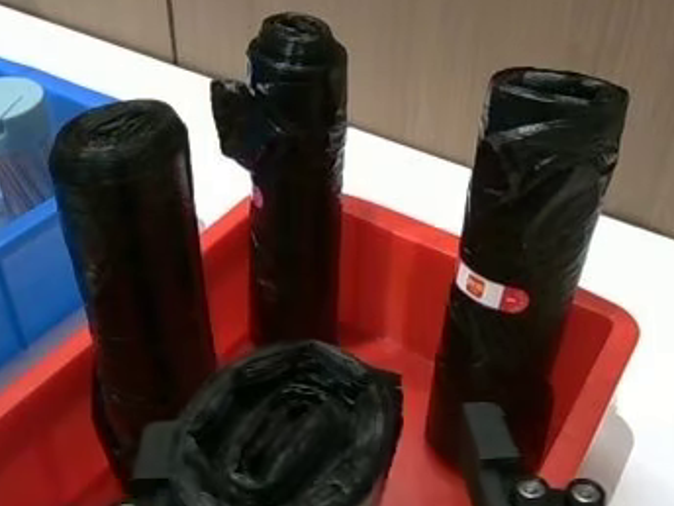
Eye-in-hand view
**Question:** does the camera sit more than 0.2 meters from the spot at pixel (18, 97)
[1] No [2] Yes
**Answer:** 2

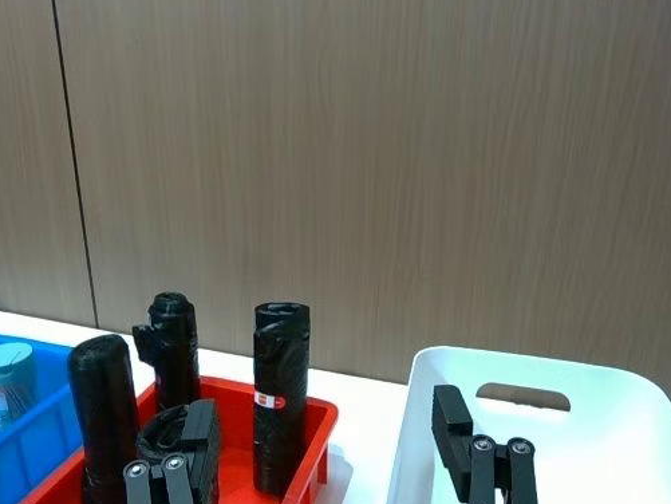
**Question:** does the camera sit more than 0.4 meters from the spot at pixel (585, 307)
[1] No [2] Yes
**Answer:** 2

